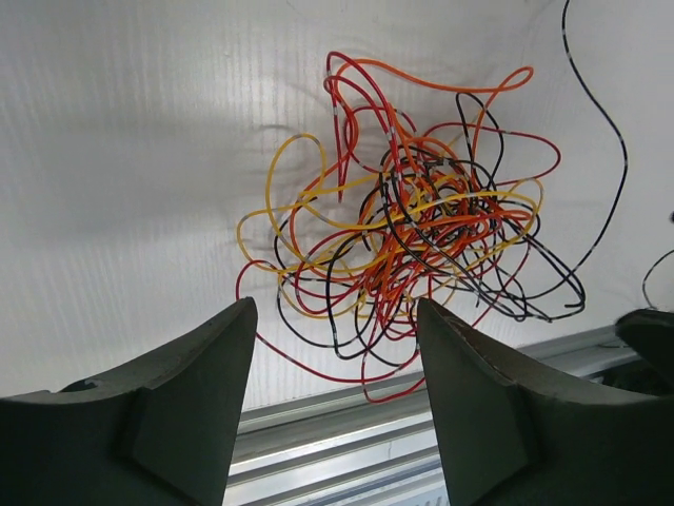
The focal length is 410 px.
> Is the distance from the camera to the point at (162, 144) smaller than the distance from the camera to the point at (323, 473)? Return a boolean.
True
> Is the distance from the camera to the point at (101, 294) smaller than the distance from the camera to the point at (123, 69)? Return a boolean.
False
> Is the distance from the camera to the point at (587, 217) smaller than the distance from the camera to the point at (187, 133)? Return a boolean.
False
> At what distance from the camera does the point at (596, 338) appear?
Approximately 0.345 m.
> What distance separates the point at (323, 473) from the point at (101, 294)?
Approximately 0.199 m.
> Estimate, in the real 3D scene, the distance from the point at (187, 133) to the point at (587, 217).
Approximately 0.264 m.
